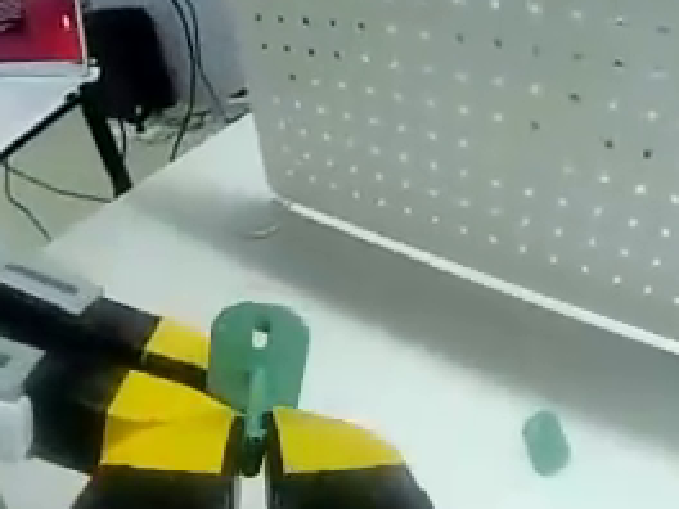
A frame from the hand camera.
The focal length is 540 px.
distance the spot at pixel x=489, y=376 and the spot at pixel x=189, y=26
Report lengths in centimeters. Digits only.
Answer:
250.8
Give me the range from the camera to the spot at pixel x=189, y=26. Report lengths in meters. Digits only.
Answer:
2.418
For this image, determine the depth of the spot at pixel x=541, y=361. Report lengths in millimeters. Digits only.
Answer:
379
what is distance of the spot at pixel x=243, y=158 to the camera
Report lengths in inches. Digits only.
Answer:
25.5
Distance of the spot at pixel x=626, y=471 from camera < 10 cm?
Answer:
nope
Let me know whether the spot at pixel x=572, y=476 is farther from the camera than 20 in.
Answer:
nope
